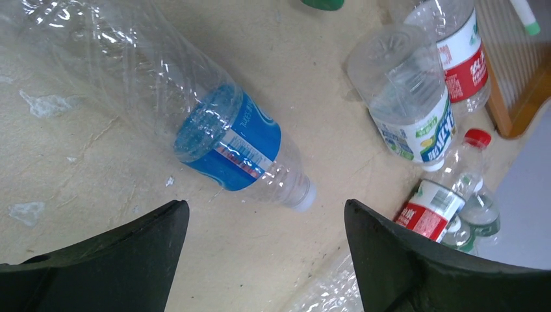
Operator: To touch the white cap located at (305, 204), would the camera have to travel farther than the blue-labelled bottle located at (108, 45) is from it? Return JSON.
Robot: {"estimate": "yes"}
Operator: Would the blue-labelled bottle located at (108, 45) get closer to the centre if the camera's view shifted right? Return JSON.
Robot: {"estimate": "no"}
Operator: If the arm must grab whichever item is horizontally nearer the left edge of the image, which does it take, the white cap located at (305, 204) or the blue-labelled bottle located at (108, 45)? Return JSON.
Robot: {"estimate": "the blue-labelled bottle"}
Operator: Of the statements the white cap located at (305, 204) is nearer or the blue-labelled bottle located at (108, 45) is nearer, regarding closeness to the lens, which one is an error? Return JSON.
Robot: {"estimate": "the white cap is nearer"}
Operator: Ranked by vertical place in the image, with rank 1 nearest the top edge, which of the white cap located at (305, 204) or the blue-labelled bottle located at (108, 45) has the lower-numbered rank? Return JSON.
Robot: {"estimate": "the blue-labelled bottle"}
